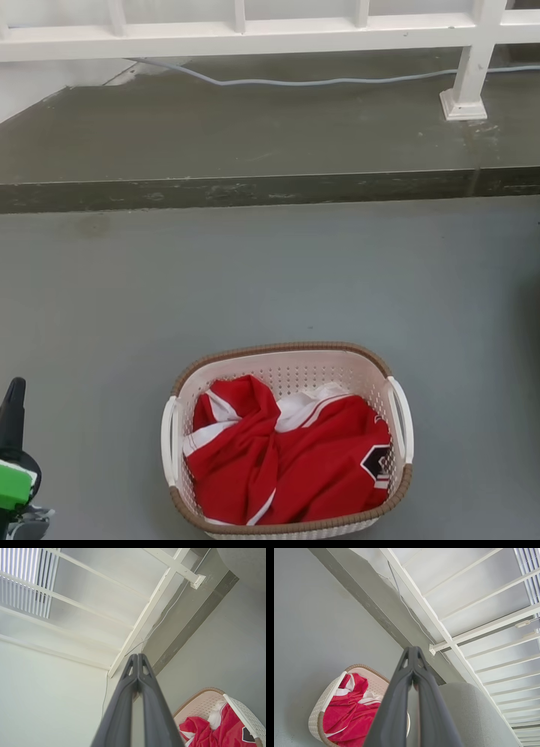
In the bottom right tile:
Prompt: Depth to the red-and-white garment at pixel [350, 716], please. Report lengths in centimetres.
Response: Somewhere near 40.6 cm.

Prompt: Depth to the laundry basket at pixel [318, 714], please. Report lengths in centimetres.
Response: Somewhere near 29.0 cm.

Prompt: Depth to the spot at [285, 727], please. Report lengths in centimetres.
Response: Somewhere near 33.2 cm.

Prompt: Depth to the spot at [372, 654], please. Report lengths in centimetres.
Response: Somewhere near 64.7 cm.

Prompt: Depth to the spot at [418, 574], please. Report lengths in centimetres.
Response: Somewhere near 89.7 cm.

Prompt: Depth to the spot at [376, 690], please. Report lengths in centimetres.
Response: Somewhere near 52.8 cm.

